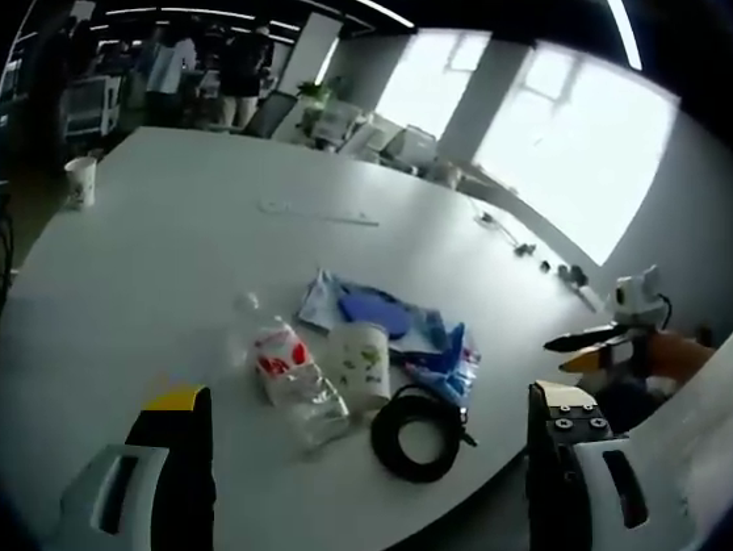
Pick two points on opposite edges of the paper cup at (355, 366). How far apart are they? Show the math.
Physical span ≈ 6.2 cm
Opposite edges: (327, 366), (388, 366)
Span in pixels = 388 - 327 = 61 px
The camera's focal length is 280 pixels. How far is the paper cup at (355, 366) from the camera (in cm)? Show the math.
Depth = focal length · physical span / span in pixels = 280 · 6.2 / 61 = 28.5 cm
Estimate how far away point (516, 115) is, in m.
2.208
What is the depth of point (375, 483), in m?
0.213
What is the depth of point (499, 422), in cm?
32.4
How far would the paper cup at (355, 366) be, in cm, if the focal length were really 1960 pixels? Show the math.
Depth = focal length · physical span / span in pixels = 1960 · 6.2 / 61 = 199.2 cm
